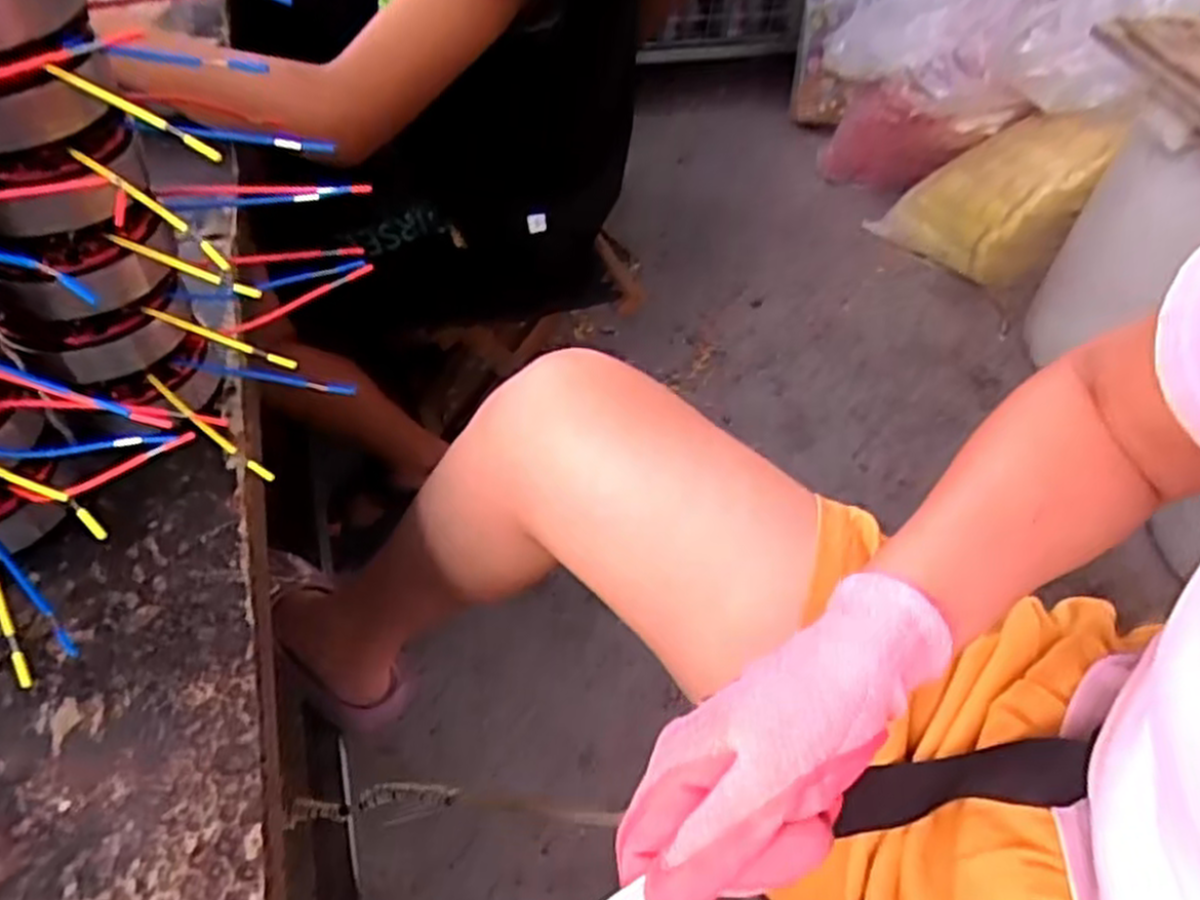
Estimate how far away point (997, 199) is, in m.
1.33
